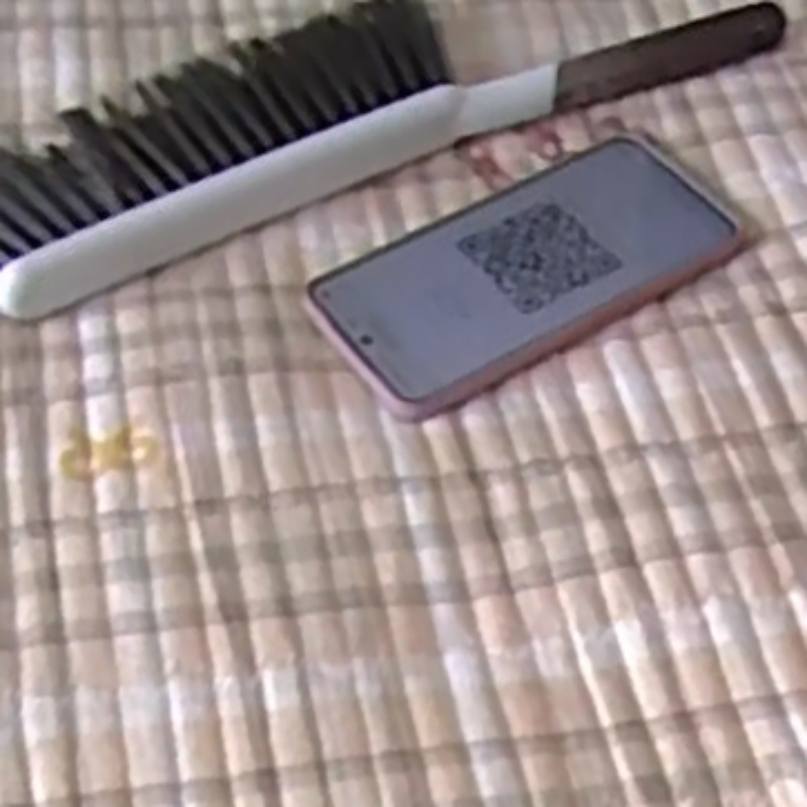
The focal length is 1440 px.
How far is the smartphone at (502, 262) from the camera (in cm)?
57.0
